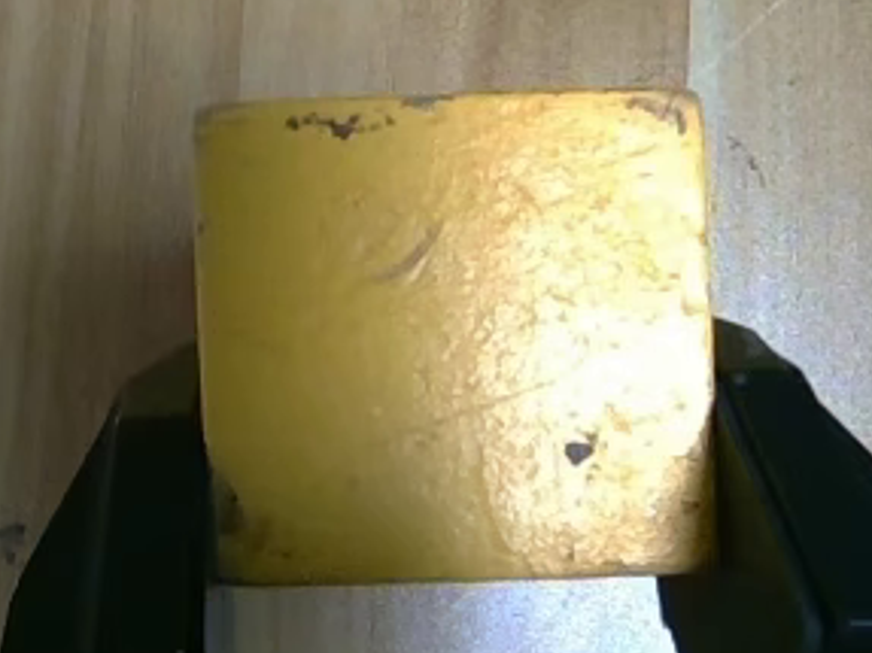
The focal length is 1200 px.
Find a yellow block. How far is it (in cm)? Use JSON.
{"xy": [460, 317], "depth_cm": 9.9}
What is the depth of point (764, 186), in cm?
21.4
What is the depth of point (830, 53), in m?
0.215
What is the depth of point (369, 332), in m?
0.099
